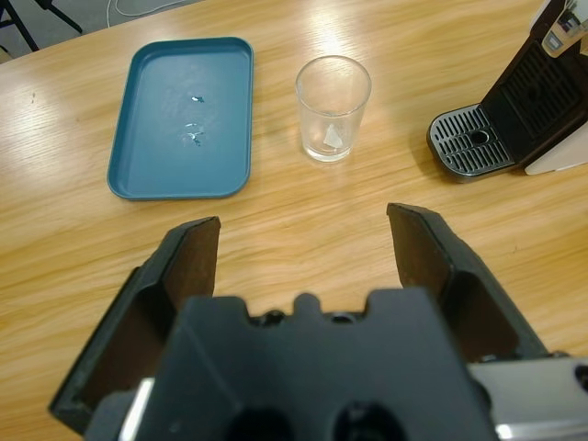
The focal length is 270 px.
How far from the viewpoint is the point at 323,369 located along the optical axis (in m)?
0.05

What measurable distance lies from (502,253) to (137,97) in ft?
1.59

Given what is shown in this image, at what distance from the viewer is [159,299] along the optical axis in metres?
0.08

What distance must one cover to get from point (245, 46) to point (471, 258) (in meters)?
0.42

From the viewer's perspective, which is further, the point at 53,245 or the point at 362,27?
the point at 362,27

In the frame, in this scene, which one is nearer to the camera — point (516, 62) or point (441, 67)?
point (516, 62)

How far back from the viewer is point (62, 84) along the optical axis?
0.38m

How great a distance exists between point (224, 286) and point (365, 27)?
40.4cm

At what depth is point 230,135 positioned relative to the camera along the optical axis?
1.123 feet

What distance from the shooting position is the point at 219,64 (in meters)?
0.37

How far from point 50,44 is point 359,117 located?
2.03 meters

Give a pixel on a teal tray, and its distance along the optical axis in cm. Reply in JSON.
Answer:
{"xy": [184, 114], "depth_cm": 35.4}

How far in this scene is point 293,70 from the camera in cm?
37.0

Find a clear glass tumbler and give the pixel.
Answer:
(333, 108)

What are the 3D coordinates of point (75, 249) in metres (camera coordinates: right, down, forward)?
(-0.257, 0.013, 0.311)

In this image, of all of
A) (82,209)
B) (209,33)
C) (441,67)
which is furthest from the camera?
(209,33)

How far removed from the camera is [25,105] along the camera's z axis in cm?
37.0

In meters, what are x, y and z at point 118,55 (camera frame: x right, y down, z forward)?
(-0.261, -0.263, 0.388)

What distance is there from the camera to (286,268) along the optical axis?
0.30 m
